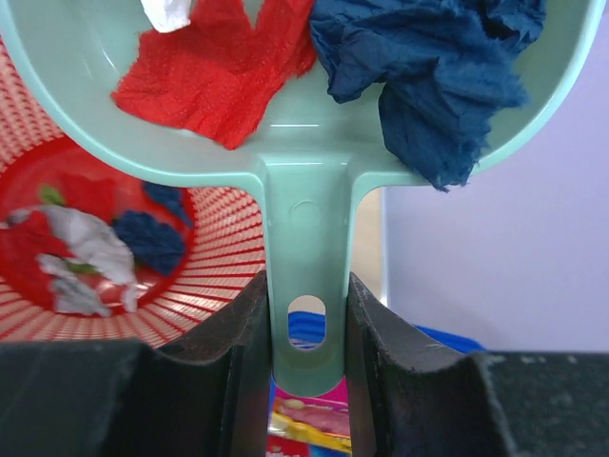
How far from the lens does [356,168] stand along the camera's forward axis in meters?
0.105

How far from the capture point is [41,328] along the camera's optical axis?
1.085 ft

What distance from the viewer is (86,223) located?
13.32 inches

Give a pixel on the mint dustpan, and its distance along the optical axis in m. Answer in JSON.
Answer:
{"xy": [306, 205], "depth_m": 0.111}

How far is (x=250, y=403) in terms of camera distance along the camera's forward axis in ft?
0.276

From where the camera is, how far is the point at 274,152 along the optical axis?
0.112 m

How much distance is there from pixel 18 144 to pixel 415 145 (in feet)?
1.198

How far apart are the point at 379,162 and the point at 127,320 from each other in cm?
32.9

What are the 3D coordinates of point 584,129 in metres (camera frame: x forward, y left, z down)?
(0.379, -0.280, -0.108)

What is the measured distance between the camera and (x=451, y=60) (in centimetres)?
8.6

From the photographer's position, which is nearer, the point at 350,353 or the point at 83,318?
the point at 350,353

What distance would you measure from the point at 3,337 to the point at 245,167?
0.339 meters

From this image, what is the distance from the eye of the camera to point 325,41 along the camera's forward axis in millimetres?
101

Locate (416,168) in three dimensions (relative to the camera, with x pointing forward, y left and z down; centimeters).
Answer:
(10.2, -2.8, -1.8)

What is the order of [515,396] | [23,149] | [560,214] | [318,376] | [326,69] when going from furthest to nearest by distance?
[560,214] → [23,149] → [318,376] → [326,69] → [515,396]

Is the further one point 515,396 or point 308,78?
point 308,78

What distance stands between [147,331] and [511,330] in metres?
0.387

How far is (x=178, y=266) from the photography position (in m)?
0.374

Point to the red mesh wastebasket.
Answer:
(214, 276)
